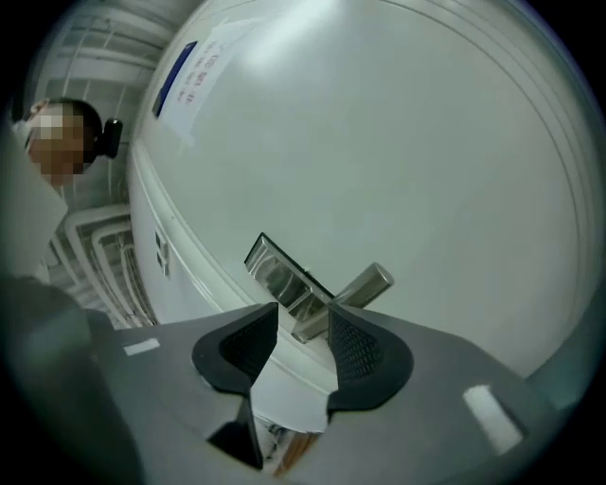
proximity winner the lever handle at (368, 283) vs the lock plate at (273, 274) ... the lever handle
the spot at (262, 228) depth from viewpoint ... 8 inches
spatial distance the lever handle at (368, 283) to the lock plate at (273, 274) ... 5 inches
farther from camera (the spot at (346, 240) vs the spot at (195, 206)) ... the spot at (195, 206)
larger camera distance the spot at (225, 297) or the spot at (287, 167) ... the spot at (225, 297)
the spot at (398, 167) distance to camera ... 5 inches
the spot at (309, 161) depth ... 6 inches
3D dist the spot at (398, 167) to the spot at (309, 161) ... 4 inches
